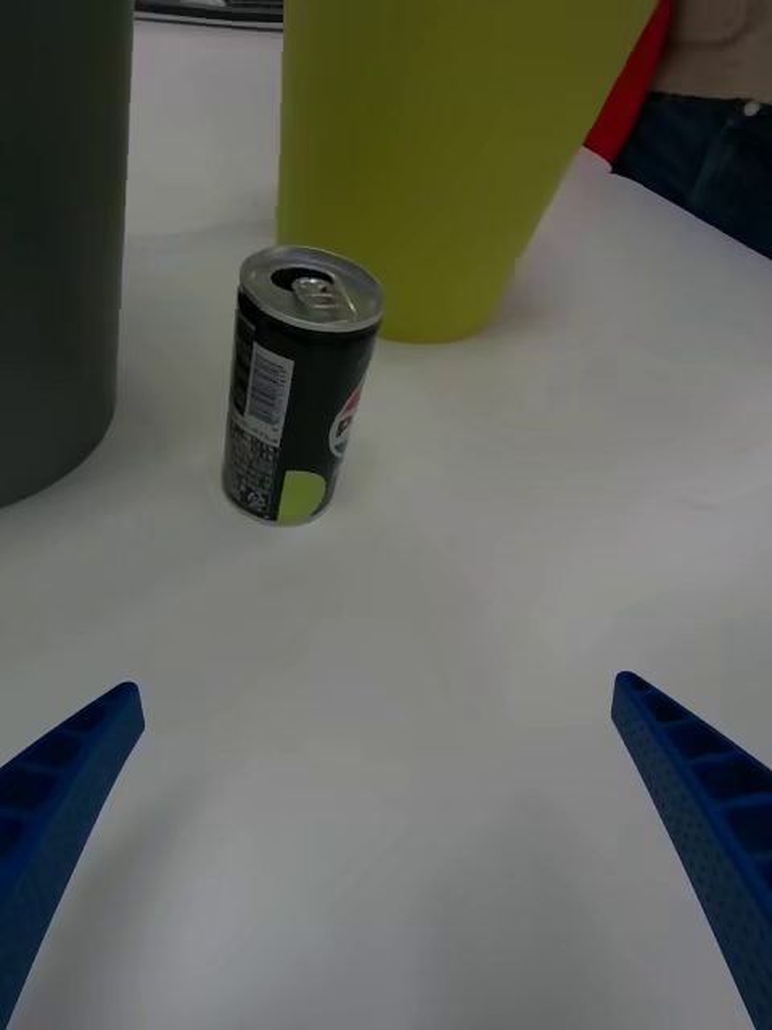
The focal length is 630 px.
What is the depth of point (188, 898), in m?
0.182
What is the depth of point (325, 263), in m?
0.239
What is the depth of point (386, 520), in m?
0.297
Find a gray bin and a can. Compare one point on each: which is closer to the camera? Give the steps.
Gray bin: pixel (63, 84), depth ≈ 17.2 cm
Can: pixel (304, 345), depth ≈ 21.1 cm
Depths: 17.2 < 21.1
Answer: gray bin
